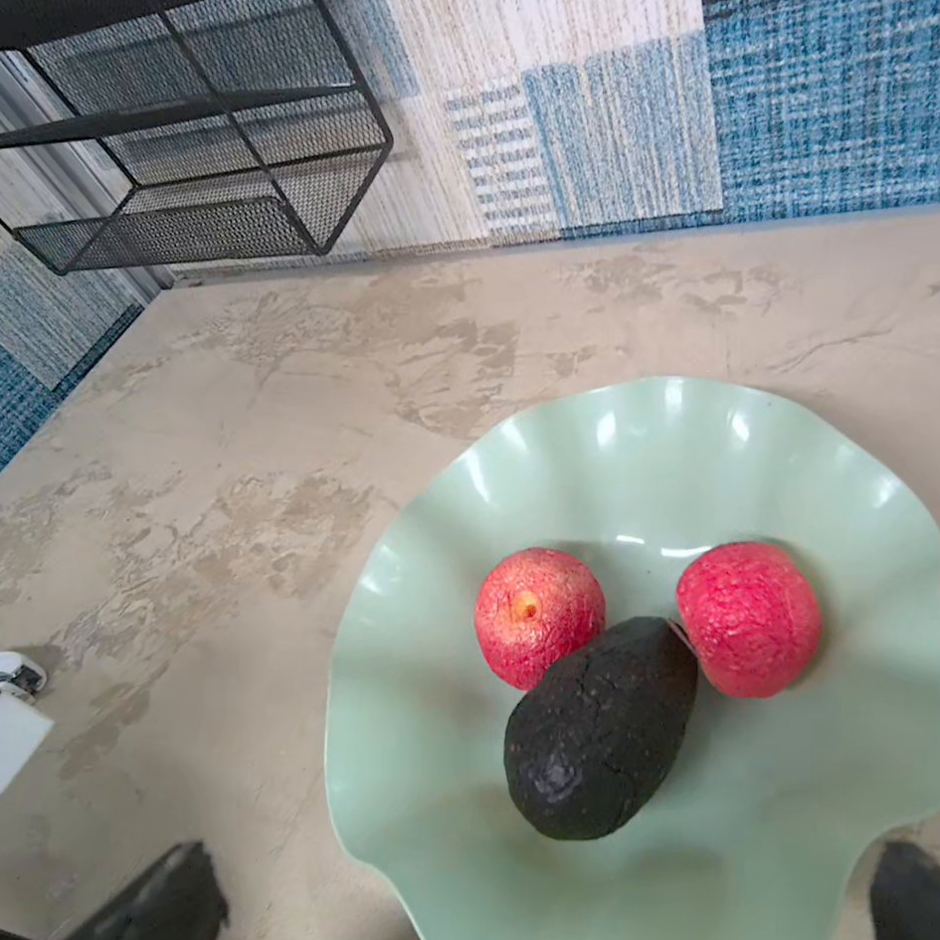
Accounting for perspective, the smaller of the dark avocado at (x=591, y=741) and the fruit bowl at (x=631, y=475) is the dark avocado.
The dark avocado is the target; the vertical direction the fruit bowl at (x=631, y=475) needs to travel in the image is down.
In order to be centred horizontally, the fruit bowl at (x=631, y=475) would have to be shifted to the left.
